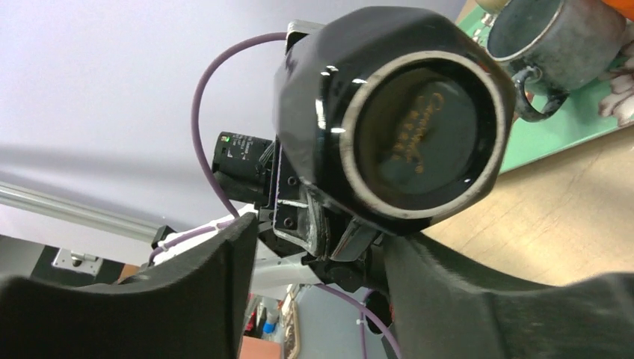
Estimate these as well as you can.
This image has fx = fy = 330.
How long is a straight line from the fingertips to the mug located at (x=553, y=44)? I need it in centimetres. Digits only.
Answer: 26.4
How far forward is the green floral tray located at (x=575, y=125), measured from the fingertips along where the gripper points? I need it in centimetres. Digits only.
Answer: 15.5
The gripper needs to line up with the green floral tray located at (x=575, y=125); what side-to-side move does that take? I need it in centimetres.
Answer: right 24.3
